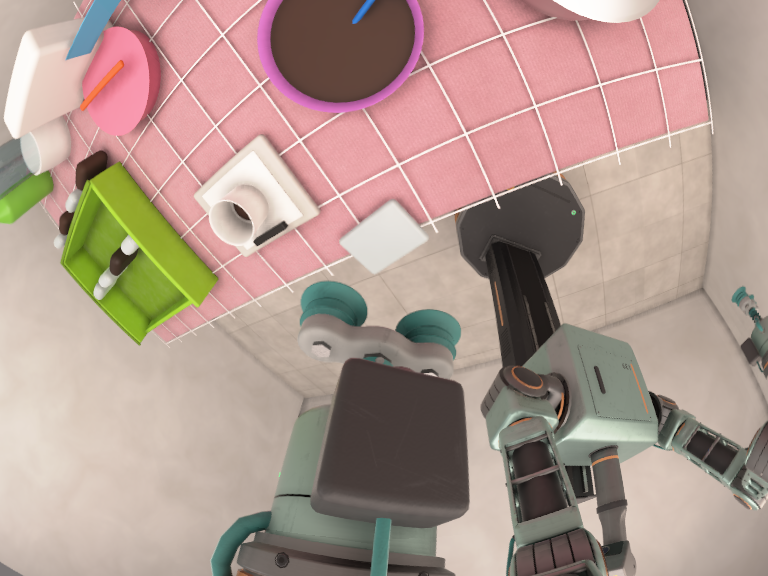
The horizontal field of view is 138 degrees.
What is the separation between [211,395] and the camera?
6.812ft

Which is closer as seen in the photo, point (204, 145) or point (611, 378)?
point (611, 378)

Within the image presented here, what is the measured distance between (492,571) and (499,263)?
5.146 feet

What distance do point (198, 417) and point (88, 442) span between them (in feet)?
2.839

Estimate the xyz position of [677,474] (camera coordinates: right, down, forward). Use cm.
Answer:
(148.7, 94.5, 92.3)

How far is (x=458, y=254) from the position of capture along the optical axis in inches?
63.97

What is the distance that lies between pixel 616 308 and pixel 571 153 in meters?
1.670

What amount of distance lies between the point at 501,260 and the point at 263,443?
2.333 metres

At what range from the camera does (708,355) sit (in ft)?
3.866

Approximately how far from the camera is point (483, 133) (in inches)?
21.63

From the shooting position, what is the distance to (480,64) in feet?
1.510

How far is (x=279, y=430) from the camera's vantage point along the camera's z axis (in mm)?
2520

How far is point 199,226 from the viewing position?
789 mm

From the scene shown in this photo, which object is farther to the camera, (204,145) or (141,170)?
(141,170)

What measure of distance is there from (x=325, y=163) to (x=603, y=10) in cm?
59.7

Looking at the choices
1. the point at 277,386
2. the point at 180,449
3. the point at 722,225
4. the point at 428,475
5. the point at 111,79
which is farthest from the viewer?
the point at 277,386

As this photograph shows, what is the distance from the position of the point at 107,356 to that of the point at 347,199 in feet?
6.362

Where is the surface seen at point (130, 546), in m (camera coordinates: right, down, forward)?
(-1.546, 1.577, 1.033)

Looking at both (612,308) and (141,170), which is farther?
(612,308)

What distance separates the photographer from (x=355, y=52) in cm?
44.4

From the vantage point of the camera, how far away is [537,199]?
1.098m

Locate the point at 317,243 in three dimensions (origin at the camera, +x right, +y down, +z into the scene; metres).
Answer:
(-0.166, -0.111, 0.781)

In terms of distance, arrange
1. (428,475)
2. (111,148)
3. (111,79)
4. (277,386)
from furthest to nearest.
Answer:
(277,386) → (111,148) → (111,79) → (428,475)
